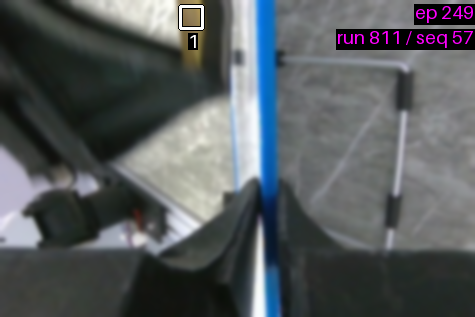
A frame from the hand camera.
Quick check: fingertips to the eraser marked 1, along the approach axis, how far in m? The eraser marked 1 is 0.075 metres ahead.
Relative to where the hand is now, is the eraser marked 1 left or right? Looks like left.
